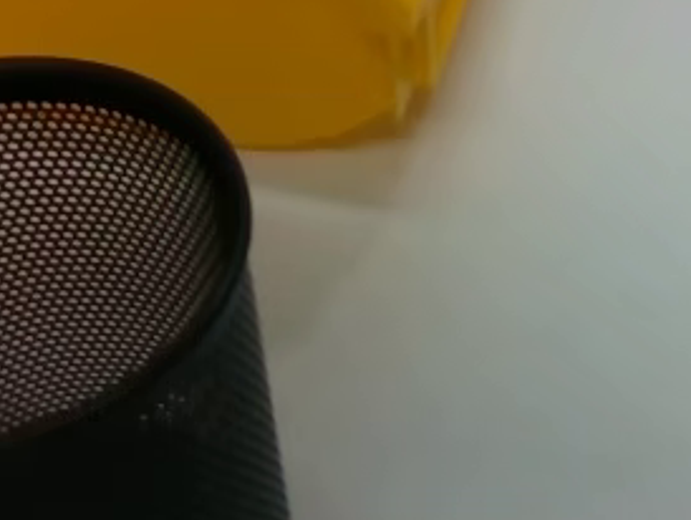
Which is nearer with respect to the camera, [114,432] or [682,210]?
[114,432]

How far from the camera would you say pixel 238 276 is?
0.714 ft

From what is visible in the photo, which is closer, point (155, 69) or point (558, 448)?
point (558, 448)

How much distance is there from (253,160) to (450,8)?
6.2 cm

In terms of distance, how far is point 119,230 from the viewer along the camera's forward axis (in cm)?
27.0

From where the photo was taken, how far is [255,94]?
1.208ft

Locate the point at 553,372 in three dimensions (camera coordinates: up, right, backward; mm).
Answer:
(-24, 45, -334)

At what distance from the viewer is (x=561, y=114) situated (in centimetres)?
39.1

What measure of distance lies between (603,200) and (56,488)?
0.193 m

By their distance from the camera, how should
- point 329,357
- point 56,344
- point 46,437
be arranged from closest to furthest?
1. point 46,437
2. point 56,344
3. point 329,357

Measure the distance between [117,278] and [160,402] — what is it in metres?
0.069

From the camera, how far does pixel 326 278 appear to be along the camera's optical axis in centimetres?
35.7

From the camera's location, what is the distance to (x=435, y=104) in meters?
0.398

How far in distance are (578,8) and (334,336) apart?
0.435 ft

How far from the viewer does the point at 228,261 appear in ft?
0.724

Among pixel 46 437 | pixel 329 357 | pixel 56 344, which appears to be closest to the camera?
pixel 46 437

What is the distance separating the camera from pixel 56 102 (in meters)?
0.257

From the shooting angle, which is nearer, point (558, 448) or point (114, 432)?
point (114, 432)

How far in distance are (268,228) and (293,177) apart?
0.018 m

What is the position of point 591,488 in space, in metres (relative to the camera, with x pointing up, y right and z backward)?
(-0.046, 0.050, -0.312)

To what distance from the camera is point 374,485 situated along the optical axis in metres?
0.317

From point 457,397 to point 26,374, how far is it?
94 millimetres

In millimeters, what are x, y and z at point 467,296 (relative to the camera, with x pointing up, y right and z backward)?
(-8, 28, -351)
